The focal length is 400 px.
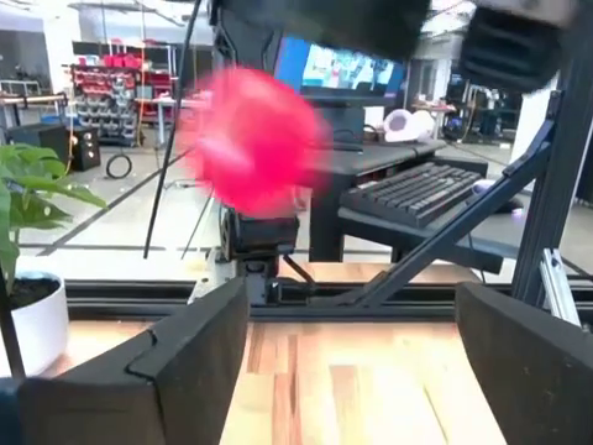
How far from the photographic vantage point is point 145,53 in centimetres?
448.9

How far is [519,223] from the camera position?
0.70m

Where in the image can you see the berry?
(252, 136)

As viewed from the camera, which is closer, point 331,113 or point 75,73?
point 331,113

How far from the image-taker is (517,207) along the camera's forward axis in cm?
76.0

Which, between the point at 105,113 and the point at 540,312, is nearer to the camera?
the point at 540,312

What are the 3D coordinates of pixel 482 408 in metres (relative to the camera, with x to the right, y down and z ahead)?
(0.179, 0.180, 0.373)

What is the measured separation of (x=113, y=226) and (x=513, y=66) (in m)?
3.35

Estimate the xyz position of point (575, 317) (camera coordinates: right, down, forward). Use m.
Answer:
(0.325, 0.110, 0.446)

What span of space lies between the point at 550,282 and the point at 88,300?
573mm

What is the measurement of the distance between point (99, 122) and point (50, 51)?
2.638 feet

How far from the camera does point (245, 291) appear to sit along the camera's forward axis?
0.10 metres

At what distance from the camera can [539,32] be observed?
0.15 m

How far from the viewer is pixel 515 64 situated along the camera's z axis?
0.16 metres

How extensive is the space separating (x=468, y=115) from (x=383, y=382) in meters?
4.36

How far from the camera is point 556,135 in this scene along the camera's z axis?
1.437 ft

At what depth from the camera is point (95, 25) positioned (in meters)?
4.27

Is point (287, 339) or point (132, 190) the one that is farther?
point (132, 190)
